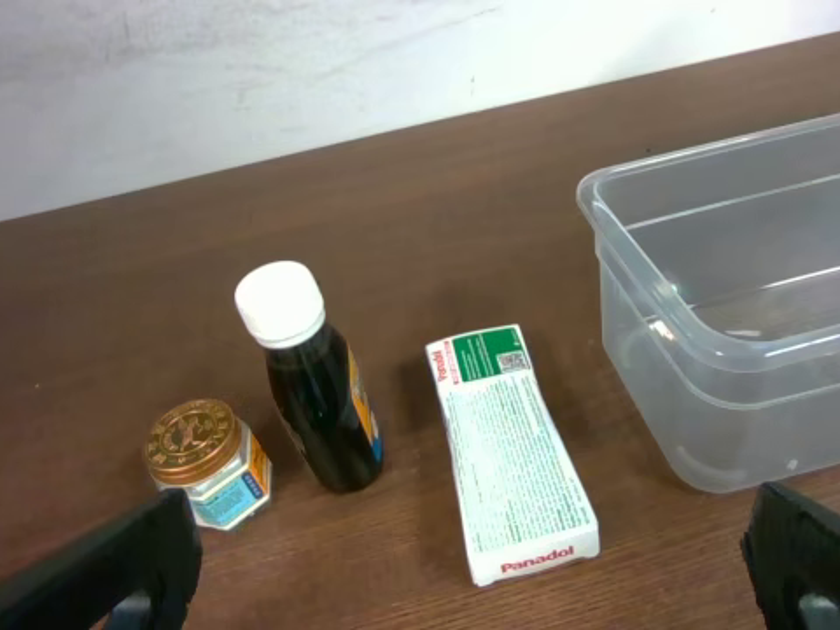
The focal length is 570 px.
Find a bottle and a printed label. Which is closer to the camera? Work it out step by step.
Bottle: at (310, 361), depth ≈ 22.1 cm
Printed label: at (364, 412), depth ≈ 25.6 cm
Comparison: 22.1 < 25.6
Answer: bottle
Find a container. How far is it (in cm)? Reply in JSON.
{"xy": [819, 287], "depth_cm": 33.2}
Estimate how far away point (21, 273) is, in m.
0.473
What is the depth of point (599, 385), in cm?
30.2
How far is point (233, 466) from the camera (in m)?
0.244
